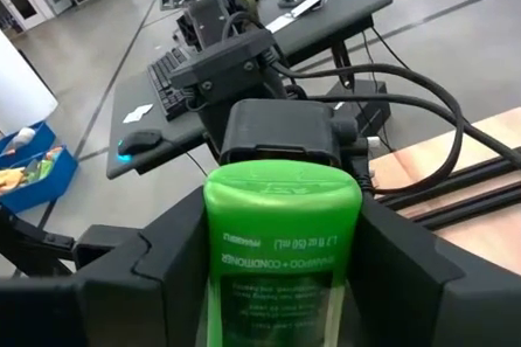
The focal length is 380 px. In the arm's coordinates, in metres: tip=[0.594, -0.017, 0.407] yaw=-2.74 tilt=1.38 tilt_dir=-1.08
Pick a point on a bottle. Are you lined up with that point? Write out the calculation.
Bottle: pixel (282, 202)
Going straight down, the gripper lands at: (275, 202)
Offset right in the picture ≈ 0.007 m
Offset up in the picture ≈ -0.022 m
Picture right, in the arm's axes = (cos(yaw), sin(yaw)) = (cos(-2.74), sin(-2.74)) = (-0.920, -0.391)
Picture up, in the arm's axes = (-sin(yaw), cos(yaw)) = (0.391, -0.920)
Move = offset right × picture right + offset up × picture up = 0.007 × (-0.920, -0.391) + (-0.022) × (0.391, -0.920) = (-0.015, 0.018) m
Target = tip + move = (0.594, -0.017) + (-0.015, 0.018) = (0.579, 0.001) m
Distance to move = √((-0.015)² + 0.018²) = 0.023 m
Lined up (within 0.02 m)? 0.023 ≥ 0.02, so no
